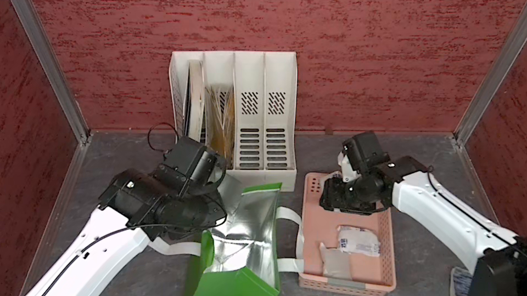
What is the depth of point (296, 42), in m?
1.028
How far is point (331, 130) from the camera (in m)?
1.263
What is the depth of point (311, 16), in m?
0.961
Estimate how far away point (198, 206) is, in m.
0.601
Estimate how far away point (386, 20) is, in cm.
97.7
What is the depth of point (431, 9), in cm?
95.6
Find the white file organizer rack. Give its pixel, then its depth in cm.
(234, 109), 104.5 cm
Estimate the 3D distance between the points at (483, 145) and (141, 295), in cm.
103.4
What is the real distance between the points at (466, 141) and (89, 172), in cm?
115.6
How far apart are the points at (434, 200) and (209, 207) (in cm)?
34.2
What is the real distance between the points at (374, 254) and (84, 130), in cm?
92.9
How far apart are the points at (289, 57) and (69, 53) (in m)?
0.579
